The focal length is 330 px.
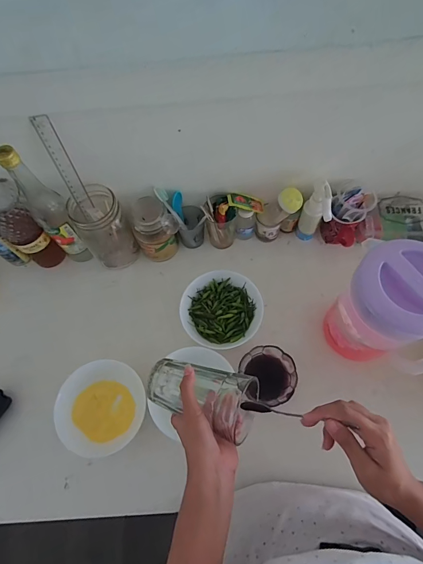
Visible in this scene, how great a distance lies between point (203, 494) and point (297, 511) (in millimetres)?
133

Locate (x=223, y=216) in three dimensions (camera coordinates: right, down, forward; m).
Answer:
(0.021, -0.118, 0.602)

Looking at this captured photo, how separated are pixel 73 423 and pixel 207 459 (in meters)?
0.31

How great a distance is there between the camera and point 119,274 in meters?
0.72

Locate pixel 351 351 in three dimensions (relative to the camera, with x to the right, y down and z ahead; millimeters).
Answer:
(225, 111, 536)

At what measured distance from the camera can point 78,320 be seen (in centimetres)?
68.1

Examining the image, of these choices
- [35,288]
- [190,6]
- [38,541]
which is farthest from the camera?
[38,541]

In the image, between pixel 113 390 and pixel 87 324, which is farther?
pixel 87 324

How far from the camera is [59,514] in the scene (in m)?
0.52

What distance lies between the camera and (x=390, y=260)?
1.378ft

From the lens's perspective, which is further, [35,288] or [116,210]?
[35,288]

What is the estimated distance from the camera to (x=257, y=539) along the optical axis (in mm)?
359

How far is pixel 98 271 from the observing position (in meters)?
0.72

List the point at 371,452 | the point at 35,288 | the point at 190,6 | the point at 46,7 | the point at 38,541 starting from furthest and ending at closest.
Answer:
the point at 38,541 → the point at 35,288 → the point at 190,6 → the point at 46,7 → the point at 371,452

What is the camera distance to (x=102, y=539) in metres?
1.23

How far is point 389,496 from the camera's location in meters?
0.32

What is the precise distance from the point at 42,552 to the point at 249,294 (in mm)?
1249

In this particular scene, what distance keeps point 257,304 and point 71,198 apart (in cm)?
36.6

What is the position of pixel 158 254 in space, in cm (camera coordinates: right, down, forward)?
(-10.4, -5.4, 65.7)

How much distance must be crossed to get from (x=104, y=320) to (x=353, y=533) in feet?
1.78

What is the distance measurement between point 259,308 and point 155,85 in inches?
16.76

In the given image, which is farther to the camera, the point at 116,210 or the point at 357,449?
the point at 116,210

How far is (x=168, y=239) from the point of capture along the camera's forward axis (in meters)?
0.63
